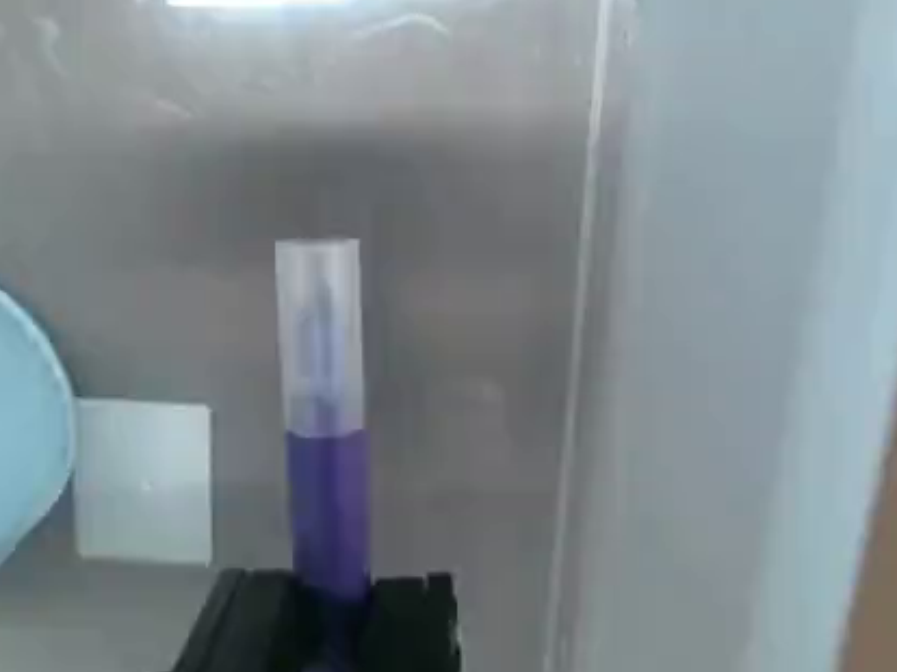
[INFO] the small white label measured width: 3 cm.
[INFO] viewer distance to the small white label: 21 cm.
